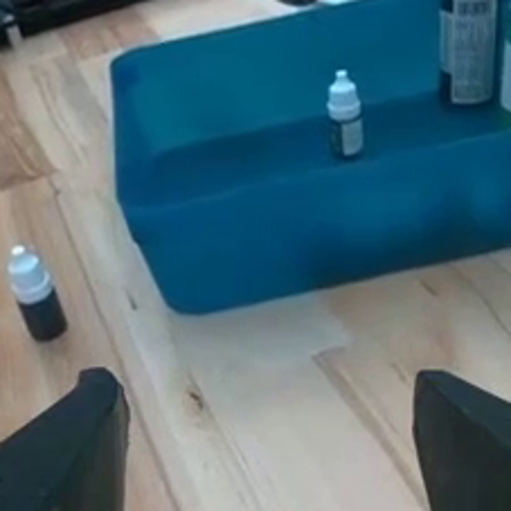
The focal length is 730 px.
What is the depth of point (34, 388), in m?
0.33
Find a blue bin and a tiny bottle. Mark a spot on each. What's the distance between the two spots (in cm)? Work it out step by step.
Blue bin: at (262, 221), depth ≈ 31.1 cm
Tiny bottle: at (32, 287), depth ≈ 33.7 cm
Difference across the image ≈ 10.7 cm
Depth difference = 33.7 − 31.1 = 2.6 cm
Distance = √(difference across the image² + depth difference²) = √(10.7² + 2.6²) = 11.0 cm
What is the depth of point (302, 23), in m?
0.43
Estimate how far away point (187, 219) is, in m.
0.30
